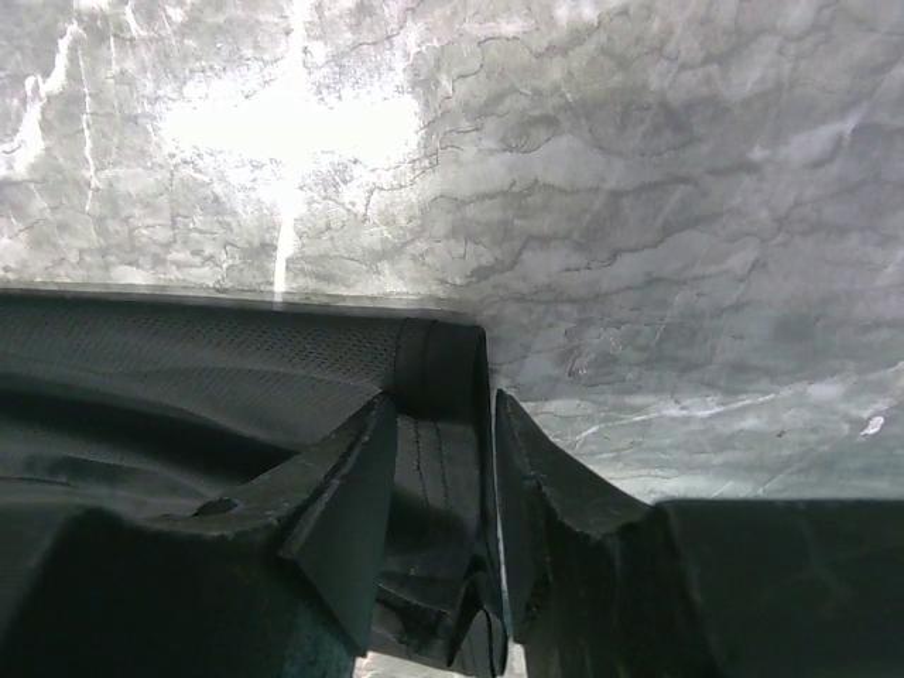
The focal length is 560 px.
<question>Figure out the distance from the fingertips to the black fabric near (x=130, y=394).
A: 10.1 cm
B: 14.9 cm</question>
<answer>A</answer>
